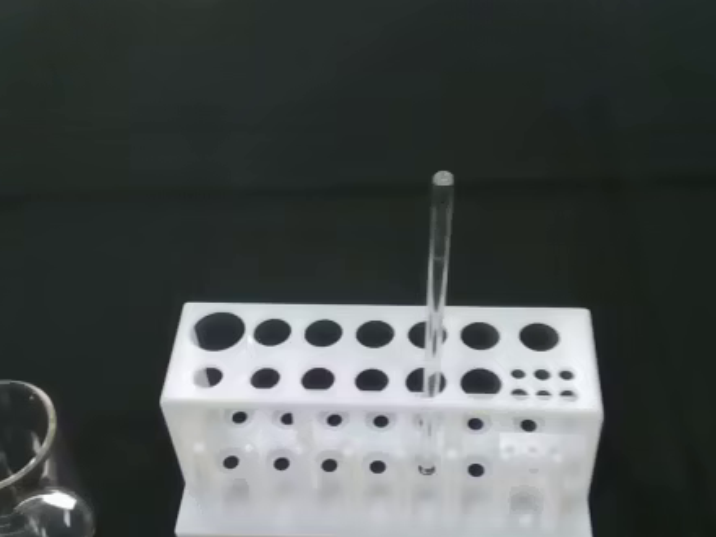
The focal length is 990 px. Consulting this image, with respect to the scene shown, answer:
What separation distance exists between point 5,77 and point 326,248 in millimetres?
369

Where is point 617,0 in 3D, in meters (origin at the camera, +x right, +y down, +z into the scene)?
(0.239, -0.248, 0.932)

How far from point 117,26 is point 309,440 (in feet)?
1.809

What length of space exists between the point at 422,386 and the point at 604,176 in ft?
1.032

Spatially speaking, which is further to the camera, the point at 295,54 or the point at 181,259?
the point at 295,54

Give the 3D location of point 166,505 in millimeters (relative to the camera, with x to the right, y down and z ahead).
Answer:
(-111, 138, 575)

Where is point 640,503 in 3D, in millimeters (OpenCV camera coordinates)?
(159, 133, 563)

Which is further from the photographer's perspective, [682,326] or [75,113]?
[75,113]

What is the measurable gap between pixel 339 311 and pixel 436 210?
0.547 feet

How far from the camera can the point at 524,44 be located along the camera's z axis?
0.889 m

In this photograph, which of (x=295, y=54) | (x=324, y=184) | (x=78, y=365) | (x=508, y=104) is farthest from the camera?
(x=295, y=54)

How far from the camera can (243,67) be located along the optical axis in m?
0.884

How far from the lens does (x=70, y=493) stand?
53.2 centimetres

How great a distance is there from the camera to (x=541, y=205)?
741mm

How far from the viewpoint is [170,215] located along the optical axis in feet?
2.462

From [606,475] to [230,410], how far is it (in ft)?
0.726

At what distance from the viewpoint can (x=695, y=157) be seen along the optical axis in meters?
0.772

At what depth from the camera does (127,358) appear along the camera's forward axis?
2.144 feet

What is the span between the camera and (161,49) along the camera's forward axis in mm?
908

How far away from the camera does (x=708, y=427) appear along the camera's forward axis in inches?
23.53

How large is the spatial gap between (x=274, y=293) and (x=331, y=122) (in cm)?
19.5

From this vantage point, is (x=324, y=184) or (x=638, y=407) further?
(x=324, y=184)

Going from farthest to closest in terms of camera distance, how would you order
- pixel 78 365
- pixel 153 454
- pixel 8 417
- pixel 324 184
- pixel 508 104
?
pixel 508 104, pixel 324 184, pixel 78 365, pixel 153 454, pixel 8 417
